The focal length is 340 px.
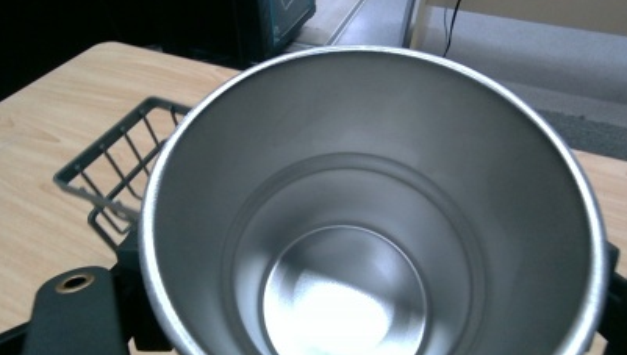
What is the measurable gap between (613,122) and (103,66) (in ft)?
5.831

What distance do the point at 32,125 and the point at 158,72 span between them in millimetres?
157

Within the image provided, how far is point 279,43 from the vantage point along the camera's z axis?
1.562 metres

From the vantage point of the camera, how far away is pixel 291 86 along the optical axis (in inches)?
3.07

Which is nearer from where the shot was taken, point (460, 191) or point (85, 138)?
point (460, 191)

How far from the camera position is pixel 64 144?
0.372m

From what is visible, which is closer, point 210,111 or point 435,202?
point 210,111

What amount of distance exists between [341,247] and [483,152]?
0.053m

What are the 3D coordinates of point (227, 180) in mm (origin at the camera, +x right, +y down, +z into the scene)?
(-20, 1, 79)

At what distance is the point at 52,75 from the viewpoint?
46.0cm

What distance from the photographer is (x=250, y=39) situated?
1412mm

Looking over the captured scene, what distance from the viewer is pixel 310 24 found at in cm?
188.4

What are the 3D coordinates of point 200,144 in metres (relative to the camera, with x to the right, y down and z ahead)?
(-0.023, -0.007, 0.069)

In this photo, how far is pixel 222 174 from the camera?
7.7cm

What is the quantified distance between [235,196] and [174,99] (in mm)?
385

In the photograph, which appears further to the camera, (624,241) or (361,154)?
(624,241)

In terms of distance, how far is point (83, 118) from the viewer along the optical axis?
0.402 metres

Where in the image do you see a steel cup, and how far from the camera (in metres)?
(363, 219), 0.107 metres
